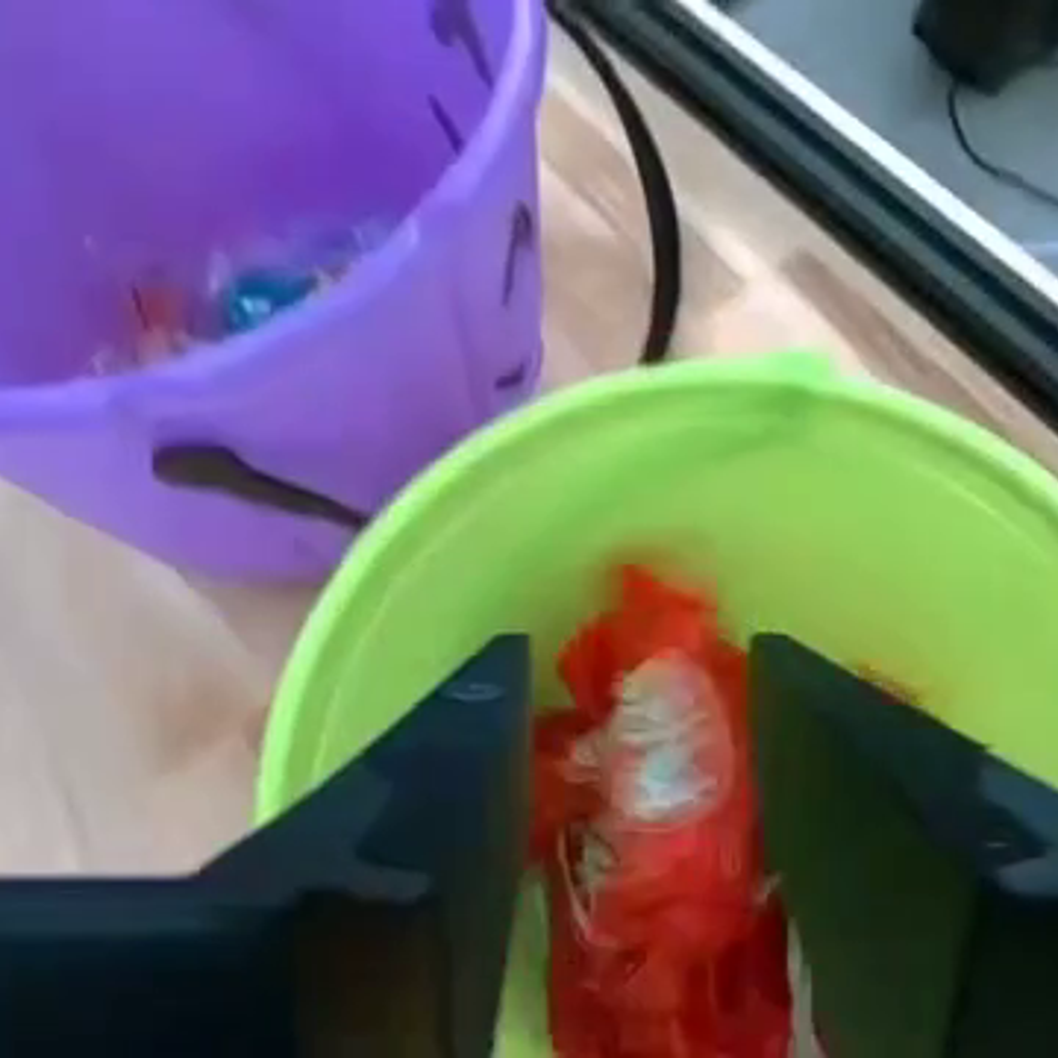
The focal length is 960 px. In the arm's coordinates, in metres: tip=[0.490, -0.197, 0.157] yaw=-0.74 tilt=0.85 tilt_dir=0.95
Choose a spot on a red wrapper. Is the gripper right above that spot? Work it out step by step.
Red wrapper: at (648, 733)
Spot straight below the gripper: (688, 829)
Error right in the image: about -0.007 m
Error up in the image: about 0.018 m
Image right, in the arm's axes = (cos(yaw), sin(yaw)) = (cos(-0.74), sin(-0.74)) = (0.738, -0.674)
Image up, in the arm's axes = (-sin(yaw), cos(yaw)) = (0.674, 0.738)
Move = error right * image right + error up * image up = -0.007 * (0.738, -0.674) + 0.018 * (0.674, 0.738) = (0.007, 0.018) m
Goal = tip + move = (0.490, -0.197) + (0.007, 0.018) = (0.497, -0.179) m
Length of the move = sqrt(0.007^2 + 0.018^2) = 0.019 m
Lined up (within 0.02 m)? 0.019 < 0.02, so yes
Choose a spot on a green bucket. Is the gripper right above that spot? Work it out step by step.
Green bucket: at (815, 589)
Spot straight below the gripper: (688, 829)
Error right in the image: about 0.031 m
Error up in the image: about 0.054 m
Image right, in the arm's axes = (cos(yaw), sin(yaw)) = (cos(-0.74), sin(-0.74)) = (0.738, -0.674)
Image up, in the arm's axes = (-sin(yaw), cos(yaw)) = (0.674, 0.738)
Move = error right * image right + error up * image up = 0.031 * (0.738, -0.674) + 0.054 * (0.674, 0.738) = (0.059, 0.019) m
Goal = tip + move = (0.490, -0.197) + (0.059, 0.019) = (0.549, -0.178) m
Length of the move = sqrt(0.059^2 + 0.019^2) = 0.062 m
Lined up (within 0.02 m)? 0.062 >= 0.02, so no
